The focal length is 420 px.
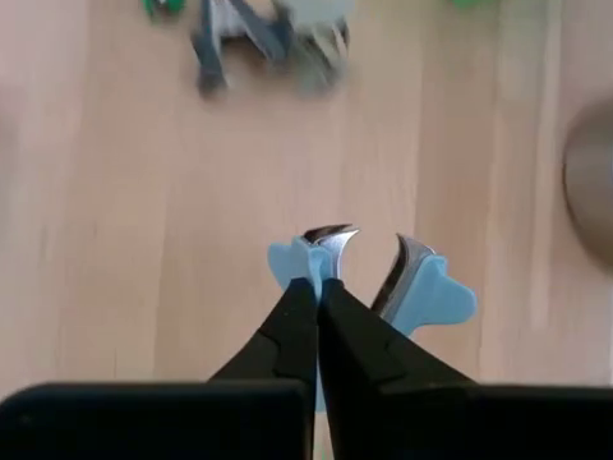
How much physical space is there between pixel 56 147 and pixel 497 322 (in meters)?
0.266

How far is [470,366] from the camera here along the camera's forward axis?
0.252 meters

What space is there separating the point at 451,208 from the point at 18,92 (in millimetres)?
242

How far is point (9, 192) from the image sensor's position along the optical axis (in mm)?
192

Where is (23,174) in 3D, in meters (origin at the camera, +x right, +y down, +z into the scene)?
(-0.140, -0.027, 0.194)

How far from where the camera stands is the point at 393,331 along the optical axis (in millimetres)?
76

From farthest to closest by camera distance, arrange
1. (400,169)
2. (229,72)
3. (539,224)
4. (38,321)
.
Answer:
(539,224) → (400,169) → (229,72) → (38,321)

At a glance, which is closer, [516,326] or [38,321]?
[38,321]

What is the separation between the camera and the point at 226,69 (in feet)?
0.726

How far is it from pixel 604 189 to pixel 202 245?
0.758 feet

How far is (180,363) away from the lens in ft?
0.689

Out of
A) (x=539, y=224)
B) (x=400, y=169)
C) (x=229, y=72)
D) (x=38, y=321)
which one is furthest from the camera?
(x=539, y=224)

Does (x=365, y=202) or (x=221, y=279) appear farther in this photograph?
(x=365, y=202)

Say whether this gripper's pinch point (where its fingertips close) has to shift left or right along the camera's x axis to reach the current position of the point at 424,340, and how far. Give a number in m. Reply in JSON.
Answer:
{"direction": "right", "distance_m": 0.065}

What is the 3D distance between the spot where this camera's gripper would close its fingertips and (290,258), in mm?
16

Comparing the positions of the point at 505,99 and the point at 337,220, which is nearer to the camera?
the point at 337,220

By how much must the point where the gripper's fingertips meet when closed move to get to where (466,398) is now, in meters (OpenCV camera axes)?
(0.011, -0.004, -0.072)

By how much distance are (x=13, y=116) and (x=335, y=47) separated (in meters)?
0.173

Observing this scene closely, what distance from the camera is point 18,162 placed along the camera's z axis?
0.194 meters

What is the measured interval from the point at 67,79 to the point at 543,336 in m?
0.310

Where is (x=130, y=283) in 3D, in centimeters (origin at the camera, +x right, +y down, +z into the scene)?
(-9.0, 2.7, 20.5)

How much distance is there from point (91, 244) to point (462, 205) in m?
0.209

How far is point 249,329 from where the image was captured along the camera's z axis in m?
0.220

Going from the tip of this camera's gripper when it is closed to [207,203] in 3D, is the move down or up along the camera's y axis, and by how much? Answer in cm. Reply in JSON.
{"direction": "up", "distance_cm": 3.3}

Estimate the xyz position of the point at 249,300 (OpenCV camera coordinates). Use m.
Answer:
(-0.031, 0.038, 0.220)

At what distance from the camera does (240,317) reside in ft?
0.718

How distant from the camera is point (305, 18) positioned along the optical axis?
23.4cm
